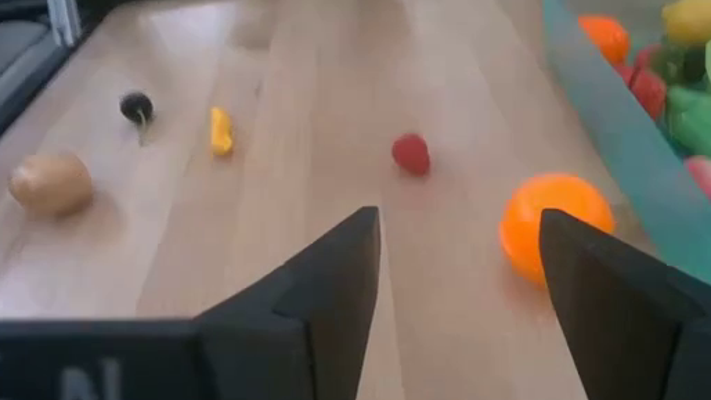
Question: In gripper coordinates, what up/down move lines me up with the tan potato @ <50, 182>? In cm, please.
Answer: 6.2 cm down

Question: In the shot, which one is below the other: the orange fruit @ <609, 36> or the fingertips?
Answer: The fingertips

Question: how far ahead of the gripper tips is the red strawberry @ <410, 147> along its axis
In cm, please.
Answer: Around 17.9 cm

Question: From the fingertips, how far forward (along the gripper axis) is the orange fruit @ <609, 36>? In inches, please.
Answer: Around 9.3 in

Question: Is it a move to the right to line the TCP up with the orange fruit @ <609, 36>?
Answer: Yep

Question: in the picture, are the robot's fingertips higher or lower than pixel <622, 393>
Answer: Higher

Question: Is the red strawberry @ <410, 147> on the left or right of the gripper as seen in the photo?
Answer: Left

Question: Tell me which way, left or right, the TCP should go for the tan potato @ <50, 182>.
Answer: Left

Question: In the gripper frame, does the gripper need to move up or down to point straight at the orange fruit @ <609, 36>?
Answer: Up

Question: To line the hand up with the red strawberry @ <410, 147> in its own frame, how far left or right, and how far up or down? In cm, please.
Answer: 1.9 cm left, then 4.1 cm down

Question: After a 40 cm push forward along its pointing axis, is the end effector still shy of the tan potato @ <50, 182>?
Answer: Nope

